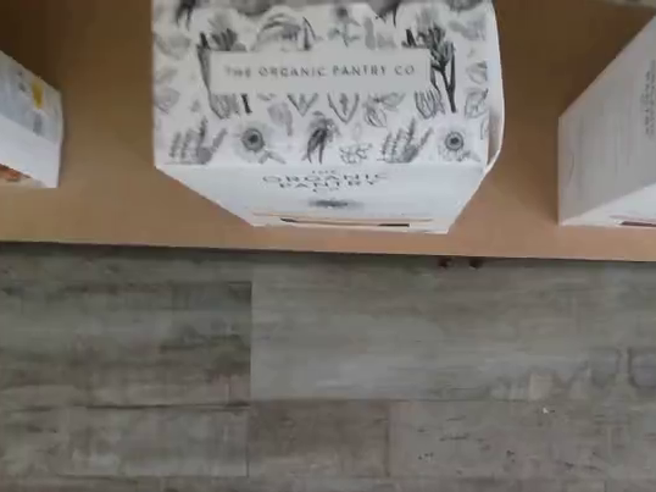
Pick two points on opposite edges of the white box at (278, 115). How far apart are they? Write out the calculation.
True span ≈ 12.3 cm
Edge pixels: (155, 115), (502, 115)
Span in pixels = 502 − 155 = 347 px
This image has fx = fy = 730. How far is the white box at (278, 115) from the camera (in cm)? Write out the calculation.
Distance = focal length × true span ÷ span in pixels = 730 × 12.3 ÷ 347 = 25.9 cm
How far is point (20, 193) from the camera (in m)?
0.443
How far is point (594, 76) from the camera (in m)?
0.447
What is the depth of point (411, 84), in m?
0.255
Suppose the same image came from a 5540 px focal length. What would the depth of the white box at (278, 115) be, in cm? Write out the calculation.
Distance = focal length × true span ÷ span in pixels = 5540 × 12.3 ÷ 347 = 196.4 cm
